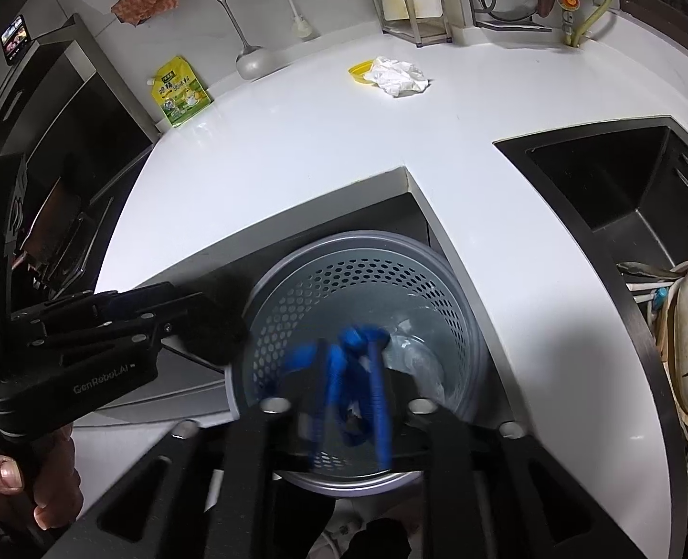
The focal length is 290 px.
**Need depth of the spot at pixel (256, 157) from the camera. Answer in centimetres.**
35.3 centimetres

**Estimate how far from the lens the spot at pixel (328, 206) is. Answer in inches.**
11.2 inches

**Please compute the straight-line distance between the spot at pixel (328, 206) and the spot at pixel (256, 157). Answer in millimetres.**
150 millimetres

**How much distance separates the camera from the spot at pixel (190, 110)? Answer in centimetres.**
60.3 centimetres

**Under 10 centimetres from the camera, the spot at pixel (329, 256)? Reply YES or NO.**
NO

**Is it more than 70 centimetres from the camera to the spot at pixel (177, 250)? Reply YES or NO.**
NO

